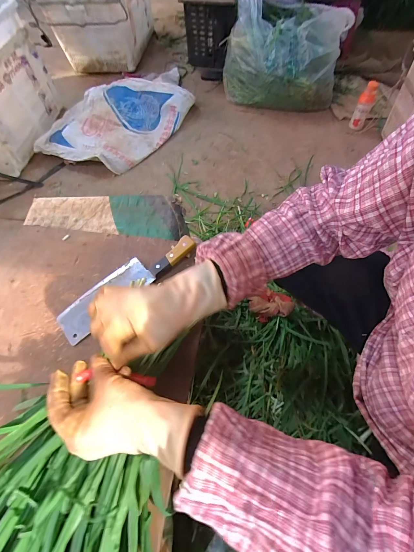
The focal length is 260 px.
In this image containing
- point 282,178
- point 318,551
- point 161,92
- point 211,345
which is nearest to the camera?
point 318,551

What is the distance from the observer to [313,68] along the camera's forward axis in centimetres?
104.7

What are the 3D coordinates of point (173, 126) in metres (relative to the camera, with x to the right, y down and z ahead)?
(-0.152, -0.710, 1.210)

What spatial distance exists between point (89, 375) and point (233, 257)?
22.9cm

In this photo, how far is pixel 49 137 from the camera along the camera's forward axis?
46.82 inches

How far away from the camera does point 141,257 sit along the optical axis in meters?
0.51

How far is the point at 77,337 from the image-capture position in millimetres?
455

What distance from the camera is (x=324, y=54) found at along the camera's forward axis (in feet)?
3.41

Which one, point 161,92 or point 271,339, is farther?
point 161,92

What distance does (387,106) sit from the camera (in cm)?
105.4

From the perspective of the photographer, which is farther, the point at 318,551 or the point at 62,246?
the point at 62,246

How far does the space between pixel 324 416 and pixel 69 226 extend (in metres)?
0.64

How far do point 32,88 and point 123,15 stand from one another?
0.57m

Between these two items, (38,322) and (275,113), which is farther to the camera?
(275,113)

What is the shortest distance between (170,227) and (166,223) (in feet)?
0.04

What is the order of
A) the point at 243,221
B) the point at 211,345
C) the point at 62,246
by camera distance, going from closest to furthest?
the point at 62,246, the point at 211,345, the point at 243,221

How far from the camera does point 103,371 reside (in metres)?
0.33

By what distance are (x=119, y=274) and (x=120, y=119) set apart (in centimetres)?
105.7

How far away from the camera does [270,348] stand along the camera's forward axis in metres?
0.58

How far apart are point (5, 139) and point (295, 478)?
1.43 m

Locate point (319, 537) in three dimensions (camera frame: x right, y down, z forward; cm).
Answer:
(8.4, 19.2, 19.0)

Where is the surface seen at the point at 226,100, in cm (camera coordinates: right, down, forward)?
(11.1, -91.5, 129.4)

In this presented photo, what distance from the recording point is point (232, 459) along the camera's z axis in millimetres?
240
